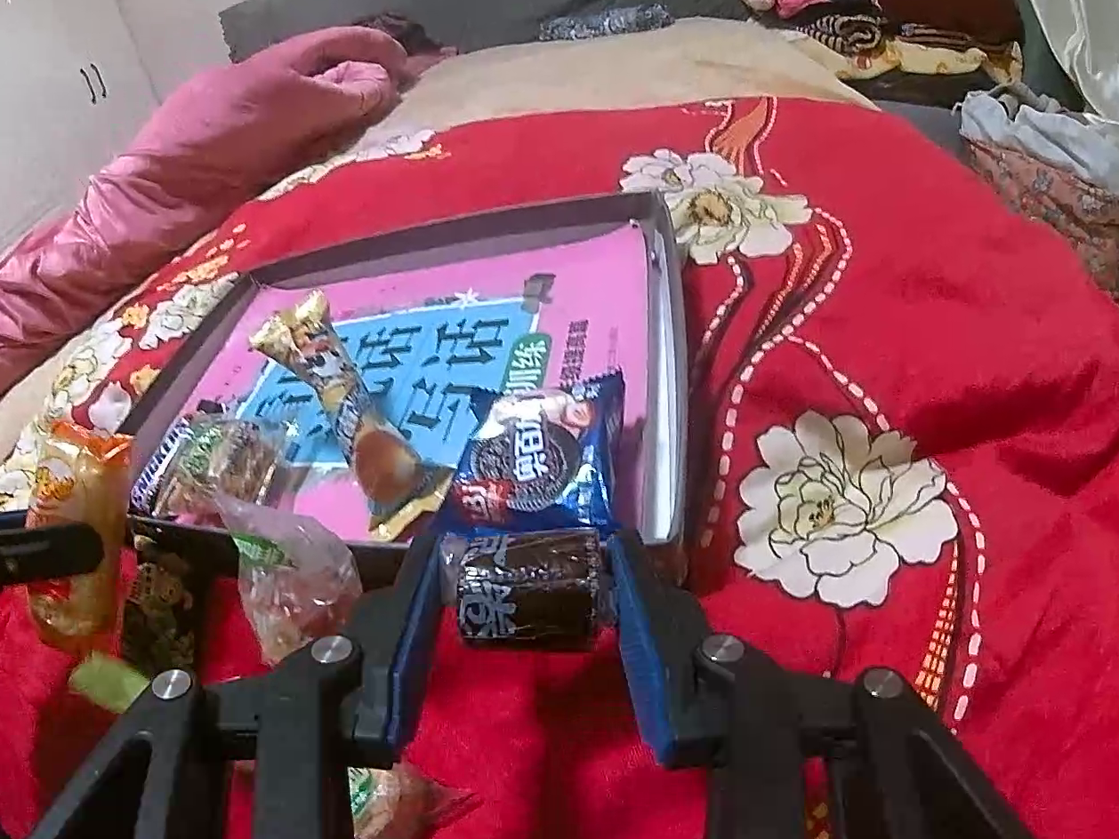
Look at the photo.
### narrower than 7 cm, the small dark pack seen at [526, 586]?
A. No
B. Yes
B

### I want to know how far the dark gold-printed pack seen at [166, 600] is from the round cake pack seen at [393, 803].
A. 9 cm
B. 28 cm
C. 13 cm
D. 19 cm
C

